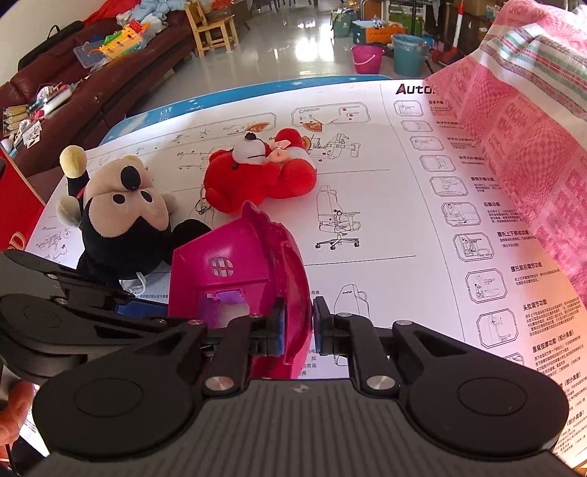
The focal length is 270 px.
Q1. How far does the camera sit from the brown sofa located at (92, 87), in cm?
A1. 107.8 cm

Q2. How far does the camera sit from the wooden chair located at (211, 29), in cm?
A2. 196.5 cm

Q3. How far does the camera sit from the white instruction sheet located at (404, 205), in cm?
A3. 25.5 cm

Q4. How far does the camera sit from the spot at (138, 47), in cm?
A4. 136.1 cm

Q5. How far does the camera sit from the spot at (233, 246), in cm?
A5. 16.1 cm

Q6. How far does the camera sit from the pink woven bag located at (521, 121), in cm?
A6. 14.9 cm

